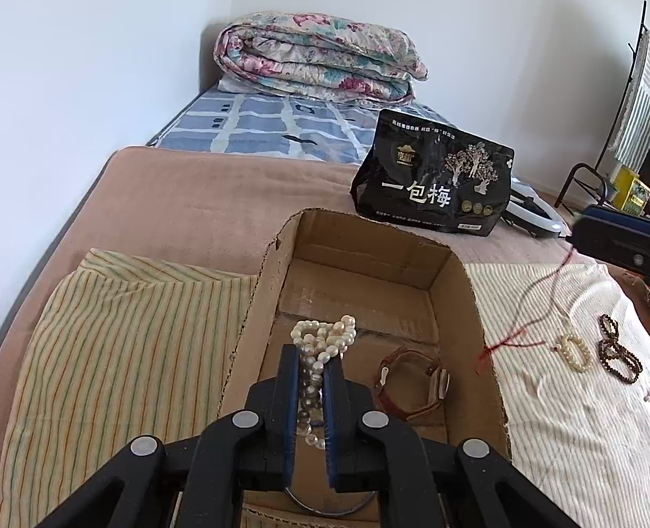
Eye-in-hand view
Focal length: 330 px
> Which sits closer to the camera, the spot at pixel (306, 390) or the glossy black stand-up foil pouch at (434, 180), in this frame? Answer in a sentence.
Comparing the spot at pixel (306, 390) with the glossy black stand-up foil pouch at (434, 180), the nearer to the camera is the spot at pixel (306, 390).
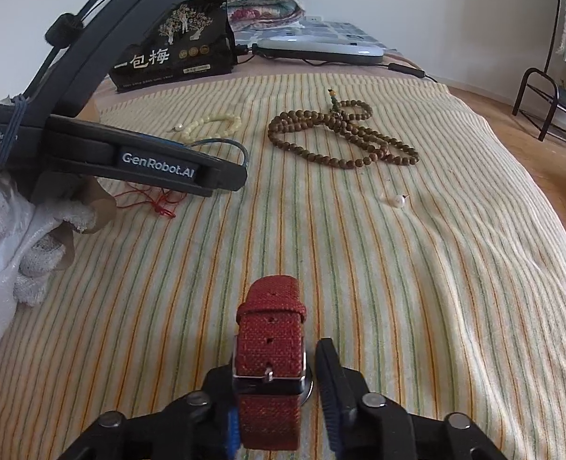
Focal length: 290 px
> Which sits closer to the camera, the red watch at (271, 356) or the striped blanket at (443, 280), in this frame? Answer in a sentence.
Comparing the red watch at (271, 356) with the striped blanket at (443, 280), the nearer to the camera is the red watch.
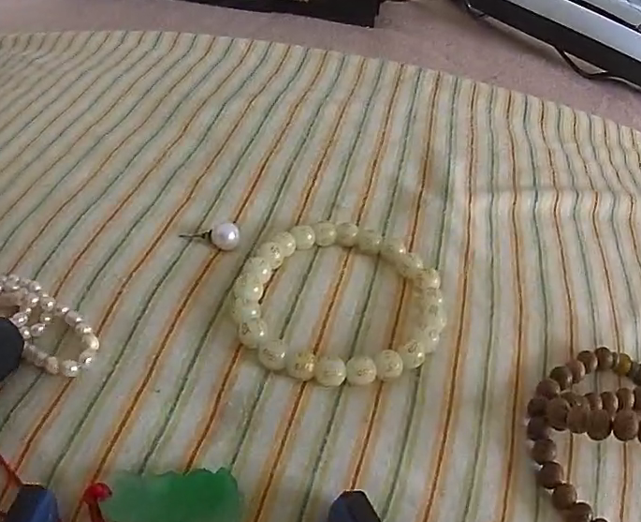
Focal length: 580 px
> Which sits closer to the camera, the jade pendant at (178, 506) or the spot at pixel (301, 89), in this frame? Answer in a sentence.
Comparing the jade pendant at (178, 506) with the spot at pixel (301, 89), the nearer to the camera is the jade pendant at (178, 506).
